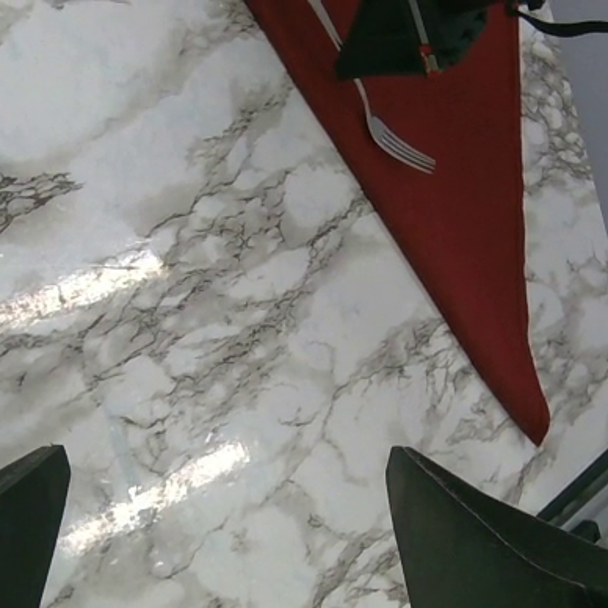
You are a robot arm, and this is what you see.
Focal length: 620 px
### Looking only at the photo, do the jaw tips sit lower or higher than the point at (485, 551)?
Higher.

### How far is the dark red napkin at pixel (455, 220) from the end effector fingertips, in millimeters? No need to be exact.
437 mm.

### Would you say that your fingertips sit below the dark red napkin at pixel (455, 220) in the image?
Yes.

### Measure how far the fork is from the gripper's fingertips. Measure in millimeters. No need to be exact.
401 mm.

